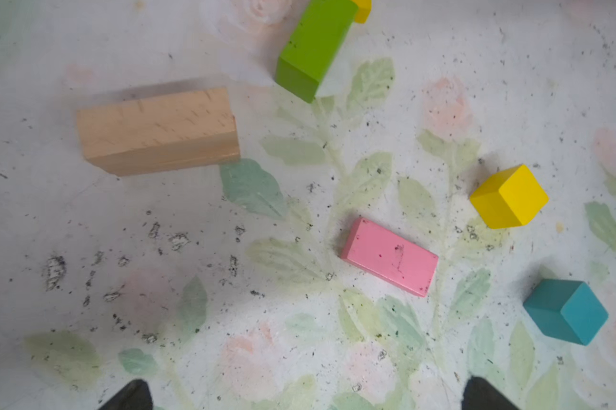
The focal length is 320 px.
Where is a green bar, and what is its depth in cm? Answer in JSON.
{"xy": [318, 35], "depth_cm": 20.4}
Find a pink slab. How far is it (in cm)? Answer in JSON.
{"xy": [379, 252], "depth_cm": 21.0}
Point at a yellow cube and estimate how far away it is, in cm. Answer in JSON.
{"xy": [509, 200], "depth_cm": 21.6}
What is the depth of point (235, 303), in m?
0.204
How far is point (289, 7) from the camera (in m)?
0.236
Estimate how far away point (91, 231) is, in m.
0.194
